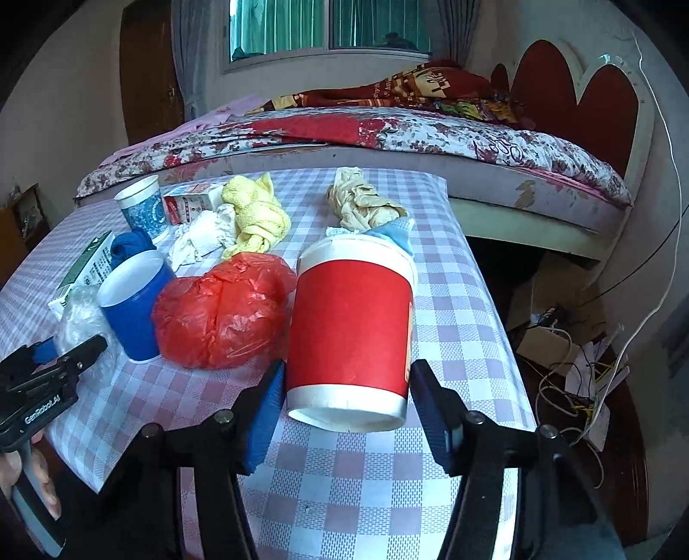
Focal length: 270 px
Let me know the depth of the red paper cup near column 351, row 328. 10.3 centimeters.
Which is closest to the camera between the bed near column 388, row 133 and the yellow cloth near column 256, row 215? The yellow cloth.
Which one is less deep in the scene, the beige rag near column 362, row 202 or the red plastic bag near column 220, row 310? The red plastic bag.
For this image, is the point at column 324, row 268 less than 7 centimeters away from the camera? Nope.
